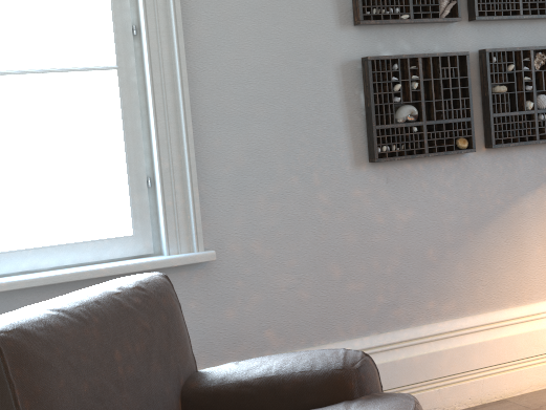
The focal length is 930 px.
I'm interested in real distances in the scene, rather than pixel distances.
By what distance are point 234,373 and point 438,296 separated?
4.71 feet

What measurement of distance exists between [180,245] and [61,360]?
1270 mm

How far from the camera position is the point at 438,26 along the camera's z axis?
3.75 m

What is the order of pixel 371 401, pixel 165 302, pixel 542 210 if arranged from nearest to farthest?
pixel 371 401 < pixel 165 302 < pixel 542 210

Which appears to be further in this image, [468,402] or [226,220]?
[468,402]

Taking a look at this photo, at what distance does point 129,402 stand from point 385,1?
1.97m

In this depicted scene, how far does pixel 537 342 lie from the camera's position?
3.89 metres

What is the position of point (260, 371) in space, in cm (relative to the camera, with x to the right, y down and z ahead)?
(-3, 44, 252)

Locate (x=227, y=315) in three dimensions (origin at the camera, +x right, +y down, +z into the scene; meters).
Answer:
(-0.16, 0.40, 3.45)

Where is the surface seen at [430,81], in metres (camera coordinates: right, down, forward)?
(0.63, -0.50, 3.67)

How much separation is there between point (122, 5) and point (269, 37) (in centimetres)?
55

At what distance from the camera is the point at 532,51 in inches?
151

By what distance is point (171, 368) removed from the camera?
8.35ft

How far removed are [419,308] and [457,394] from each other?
1.25 feet

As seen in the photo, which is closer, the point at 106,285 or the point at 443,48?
the point at 106,285

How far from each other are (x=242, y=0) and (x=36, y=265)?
1.20 meters

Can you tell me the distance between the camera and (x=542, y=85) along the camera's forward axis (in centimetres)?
386

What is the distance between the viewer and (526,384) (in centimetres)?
387

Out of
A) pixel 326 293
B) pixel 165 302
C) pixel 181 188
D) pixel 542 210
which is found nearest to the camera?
pixel 165 302

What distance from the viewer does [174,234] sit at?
3.36 metres

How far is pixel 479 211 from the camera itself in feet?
12.6

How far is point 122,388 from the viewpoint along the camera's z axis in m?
2.30
